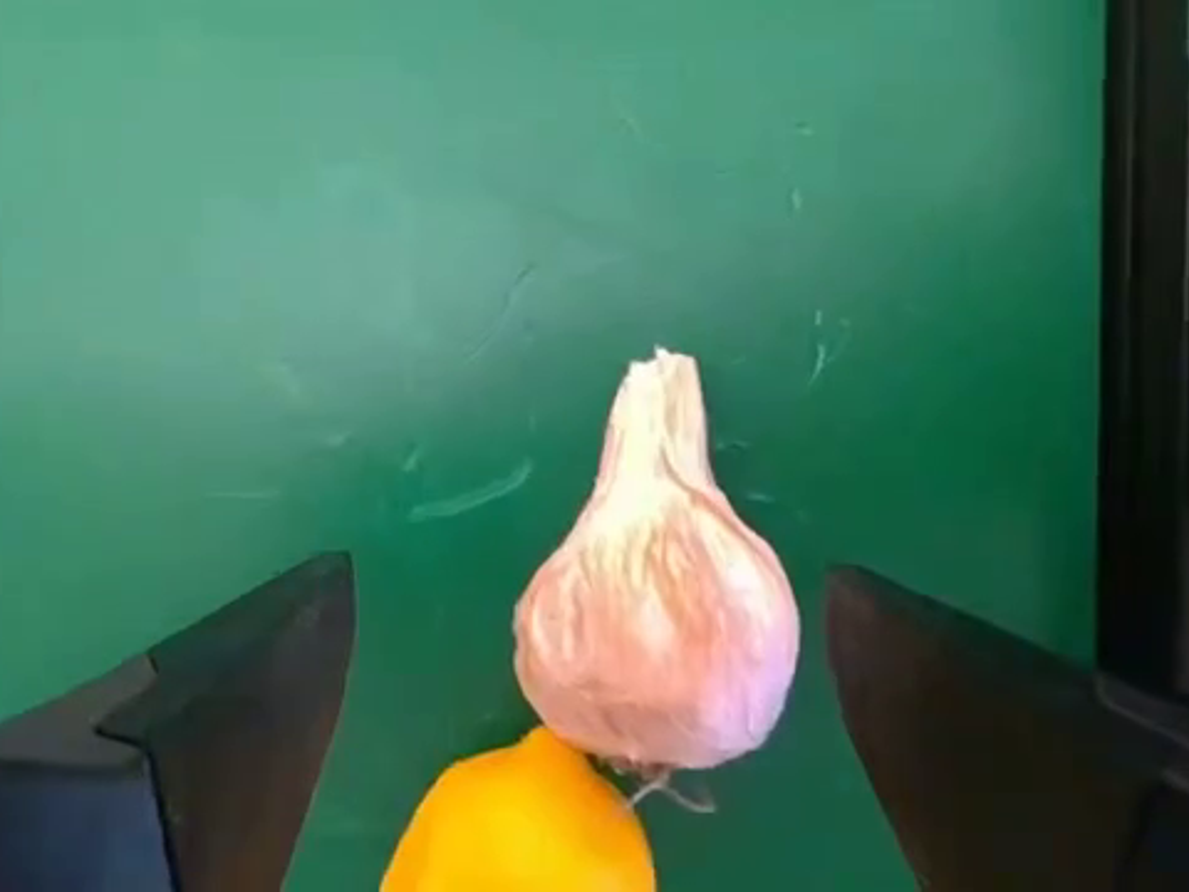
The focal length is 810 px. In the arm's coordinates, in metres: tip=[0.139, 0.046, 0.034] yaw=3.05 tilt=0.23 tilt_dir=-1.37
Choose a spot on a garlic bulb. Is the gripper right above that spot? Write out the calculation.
Garlic bulb: at (660, 608)
Going straight down, the gripper lands at: (596, 550)
Gap right in the picture ≈ 0.010 m
Gap up in the picture ≈ -0.007 m
Picture right, in the arm's axes = (cos(yaw), sin(yaw)) = (cos(3.05), sin(3.05)) = (-0.996, 0.091)
Picture up, in the arm's axes = (-sin(yaw), cos(yaw)) = (-0.091, -0.996)
Move = gap right × picture right + gap up × picture up = 0.010 × (-0.996, 0.091) + (-0.007) × (-0.091, -0.996) = (-0.009, 0.008) m
Target = tip + move = (0.139, 0.046) + (-0.009, 0.008) = (0.130, 0.054) m
Length of the move = √((-0.009)² + 0.008²) = 0.012 m
Lined up (within 0.02 m)? 0.012 < 0.02, so yes
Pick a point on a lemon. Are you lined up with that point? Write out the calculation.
Lemon: at (518, 818)
Going straight down, the gripper lands at: (596, 550)
Gap right in the picture ≈ -0.012 m
Gap up in the picture ≈ -0.045 m
Picture right, in the arm's axes = (cos(yaw), sin(yaw)) = (cos(3.05), sin(3.05)) = (-0.996, 0.091)
Picture up, in the arm's axes = (-sin(yaw), cos(yaw)) = (-0.091, -0.996)
Move = gap right × picture right + gap up × picture up = -0.012 × (-0.996, 0.091) + (-0.045) × (-0.091, -0.996) = (0.016, 0.044) m
Target = tip + move = (0.139, 0.046) + (0.016, 0.044) = (0.155, 0.090) m
Length of the move = √(0.016² + 0.044²) = 0.047 m
Lined up (within 0.02 m)? 0.047 ≥ 0.02, so no
